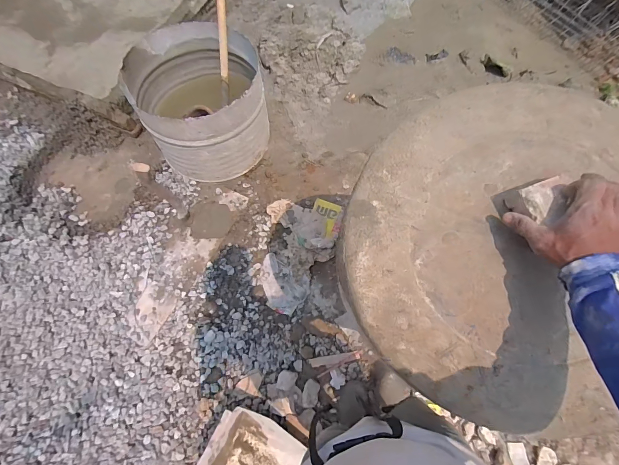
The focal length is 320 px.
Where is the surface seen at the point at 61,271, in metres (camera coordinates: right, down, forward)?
(-1.080, 0.168, 1.404)

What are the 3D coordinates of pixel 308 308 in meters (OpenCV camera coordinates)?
(-0.004, 0.323, 1.369)

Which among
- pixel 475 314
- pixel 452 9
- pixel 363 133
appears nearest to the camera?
pixel 475 314

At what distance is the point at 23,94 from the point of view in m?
1.843

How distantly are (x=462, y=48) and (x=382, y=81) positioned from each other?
1.796 ft

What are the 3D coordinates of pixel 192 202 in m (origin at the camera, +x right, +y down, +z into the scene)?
(-0.573, -0.144, 1.572)

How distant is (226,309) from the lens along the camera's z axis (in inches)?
53.34

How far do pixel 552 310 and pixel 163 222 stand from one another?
60.21 inches

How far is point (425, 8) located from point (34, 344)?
271.5cm

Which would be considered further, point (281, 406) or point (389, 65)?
point (389, 65)

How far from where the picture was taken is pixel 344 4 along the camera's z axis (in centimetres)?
206.6

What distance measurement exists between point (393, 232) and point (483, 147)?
20.2 cm

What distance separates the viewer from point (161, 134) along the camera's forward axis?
1.346m

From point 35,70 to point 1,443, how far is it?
1.948 metres

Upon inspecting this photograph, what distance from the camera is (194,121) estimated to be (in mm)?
1278

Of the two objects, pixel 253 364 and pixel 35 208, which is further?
pixel 35 208

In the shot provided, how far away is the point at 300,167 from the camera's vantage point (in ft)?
5.380

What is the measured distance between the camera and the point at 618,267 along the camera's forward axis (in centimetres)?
36.1

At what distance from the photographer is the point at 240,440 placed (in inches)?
46.20

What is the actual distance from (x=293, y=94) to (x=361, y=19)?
71.9 centimetres

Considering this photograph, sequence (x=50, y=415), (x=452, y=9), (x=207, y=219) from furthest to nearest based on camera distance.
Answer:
(x=452, y=9), (x=207, y=219), (x=50, y=415)

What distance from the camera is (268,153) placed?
1.701 m

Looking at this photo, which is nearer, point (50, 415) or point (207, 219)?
point (50, 415)
